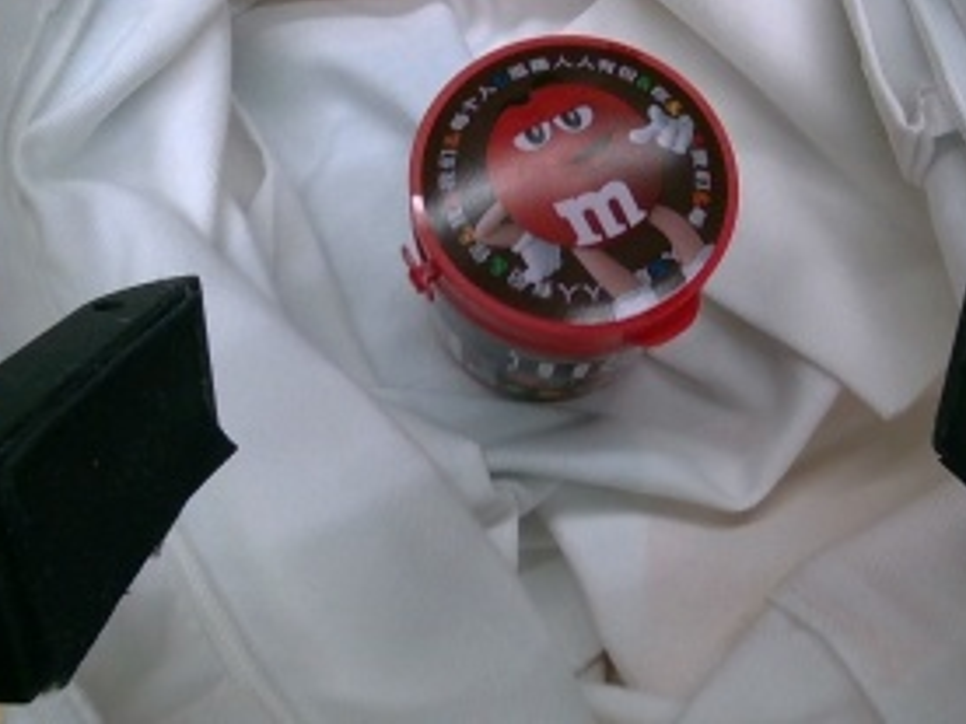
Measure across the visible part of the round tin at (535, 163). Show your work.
Actual size ≈ 6.6 cm
Endpoints: (469, 65), (656, 344)
Size in the image = sqrt((656 - 469)^2 + (344 - 65)^2) = 336 px
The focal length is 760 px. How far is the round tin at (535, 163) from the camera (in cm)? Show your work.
Depth = focal length * actual size / size in the image = 760 * 6.6 / 336 = 14.9 cm
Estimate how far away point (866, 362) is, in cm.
17.8
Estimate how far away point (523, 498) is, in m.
0.163
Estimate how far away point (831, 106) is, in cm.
20.5
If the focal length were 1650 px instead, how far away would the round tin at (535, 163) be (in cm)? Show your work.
Depth = focal length * actual size / size in the image = 1650 * 6.6 / 336 = 32.4 cm
